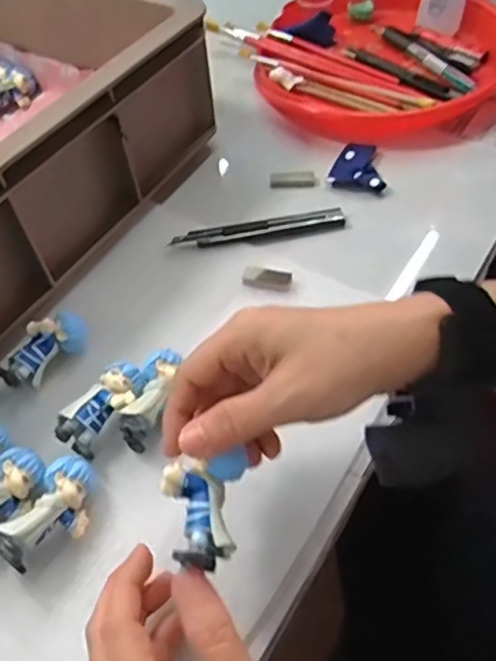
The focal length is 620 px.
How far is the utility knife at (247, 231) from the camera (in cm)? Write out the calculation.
Edge pixels: (169, 245), (346, 217)
True span parallel to the image plane ≈ 13.9 cm
Span in the image = sqrt((346 - 169)^2 + (245 - 217)^2) = 179 px
Depth = focal length * true span / span in the image = 620 * 13.9 / 179 = 48.1 cm
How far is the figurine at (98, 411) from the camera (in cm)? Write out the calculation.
Edge pixels: (133, 364), (72, 450)
True span parallel to the image plane ≈ 6.5 cm
Span in the image = sqrt((133 - 72)^2 + (450 - 364)^2) = 105 px
Depth = focal length * true span / span in the image = 620 * 6.5 / 105 = 38.4 cm
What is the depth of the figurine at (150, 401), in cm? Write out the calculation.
Edge pixels: (175, 351), (126, 444)
True span parallel to the image plane ≈ 6.5 cm
Span in the image = sqrt((175 - 126)^2 + (444 - 351)^2) = 105 px
Depth = focal length * true span / span in the image = 620 * 6.5 / 105 = 38.4 cm
